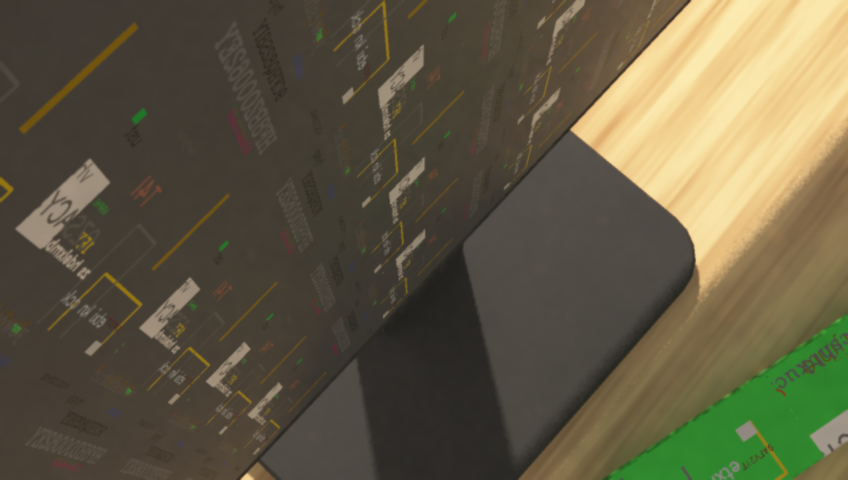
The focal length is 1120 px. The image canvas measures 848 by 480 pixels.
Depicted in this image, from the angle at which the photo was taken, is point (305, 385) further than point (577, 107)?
No

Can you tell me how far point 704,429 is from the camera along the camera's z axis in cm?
48.5

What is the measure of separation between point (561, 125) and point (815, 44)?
20.0cm

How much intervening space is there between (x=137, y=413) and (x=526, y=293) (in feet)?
0.946

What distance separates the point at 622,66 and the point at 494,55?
7.25 inches

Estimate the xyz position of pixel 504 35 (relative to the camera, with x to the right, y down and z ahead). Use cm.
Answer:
(2.1, -5.3, 29.1)

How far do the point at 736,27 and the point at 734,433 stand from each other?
217mm

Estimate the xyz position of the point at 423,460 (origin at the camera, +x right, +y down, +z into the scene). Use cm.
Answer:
(0.0, 10.0, 50.9)

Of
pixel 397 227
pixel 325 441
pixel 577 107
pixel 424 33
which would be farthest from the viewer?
pixel 325 441

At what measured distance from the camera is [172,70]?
0.163m

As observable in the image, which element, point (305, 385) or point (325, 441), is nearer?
point (305, 385)

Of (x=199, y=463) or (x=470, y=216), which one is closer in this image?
(x=199, y=463)

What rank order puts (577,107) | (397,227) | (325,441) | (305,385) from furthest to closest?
(325,441), (577,107), (305,385), (397,227)

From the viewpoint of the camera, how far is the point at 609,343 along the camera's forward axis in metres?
0.524

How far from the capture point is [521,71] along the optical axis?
13.13 inches

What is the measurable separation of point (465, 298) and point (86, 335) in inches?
13.09

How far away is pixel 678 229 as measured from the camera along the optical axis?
1.769 feet

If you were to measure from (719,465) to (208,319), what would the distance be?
0.964ft

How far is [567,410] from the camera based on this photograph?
515 mm

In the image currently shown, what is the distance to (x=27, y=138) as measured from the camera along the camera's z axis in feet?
0.477

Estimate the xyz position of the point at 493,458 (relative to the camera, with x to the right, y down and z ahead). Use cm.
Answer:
(3.2, 9.9, 51.0)

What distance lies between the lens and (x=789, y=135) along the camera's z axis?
56.3cm

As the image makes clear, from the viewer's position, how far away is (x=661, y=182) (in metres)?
0.556
